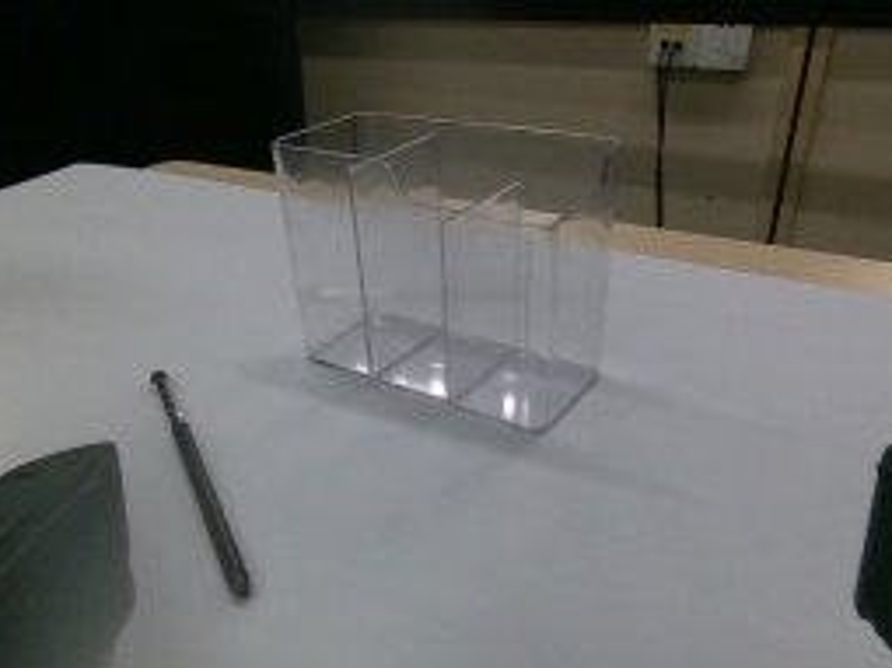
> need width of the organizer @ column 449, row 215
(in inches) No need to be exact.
5 in
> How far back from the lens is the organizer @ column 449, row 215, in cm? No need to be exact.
27 cm
